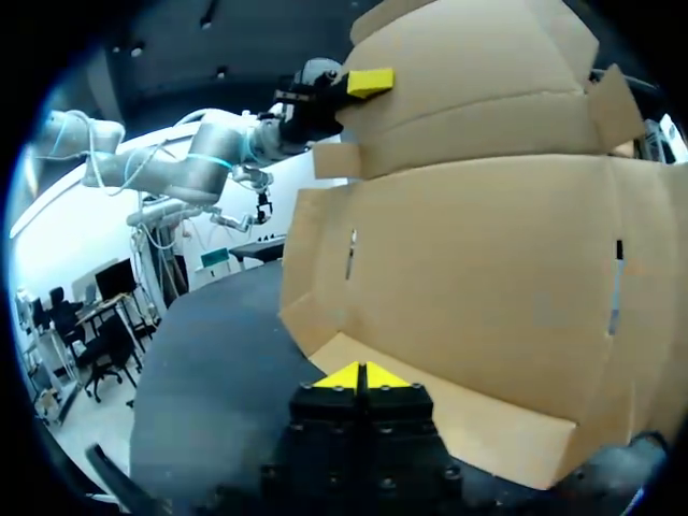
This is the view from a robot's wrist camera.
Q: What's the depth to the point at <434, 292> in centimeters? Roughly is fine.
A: About 14 cm.
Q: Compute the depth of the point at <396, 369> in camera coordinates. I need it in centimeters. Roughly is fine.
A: About 15 cm.
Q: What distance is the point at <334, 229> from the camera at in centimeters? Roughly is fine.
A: About 22 cm.
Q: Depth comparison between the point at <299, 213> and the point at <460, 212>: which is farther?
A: The point at <299, 213>.
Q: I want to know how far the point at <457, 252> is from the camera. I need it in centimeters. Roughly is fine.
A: About 13 cm.
